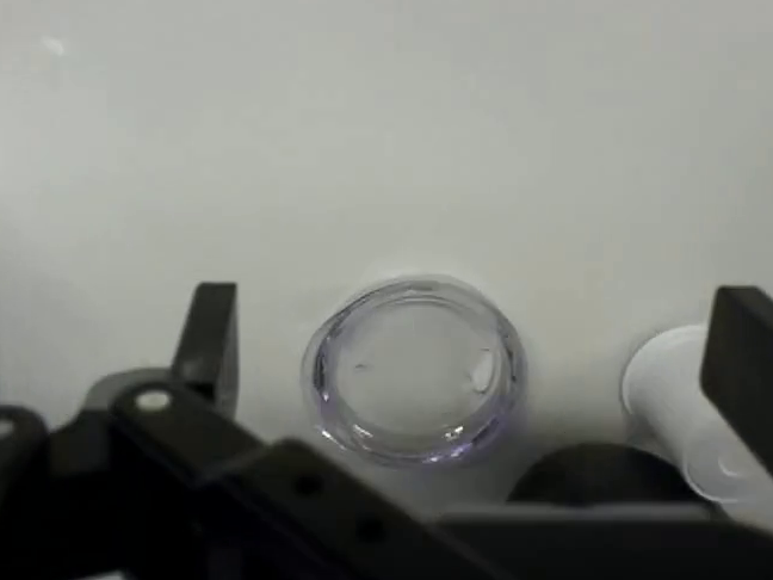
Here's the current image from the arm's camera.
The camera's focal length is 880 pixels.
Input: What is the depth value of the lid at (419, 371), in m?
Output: 0.331 metres
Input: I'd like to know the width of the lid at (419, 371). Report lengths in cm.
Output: 8.3 centimetres
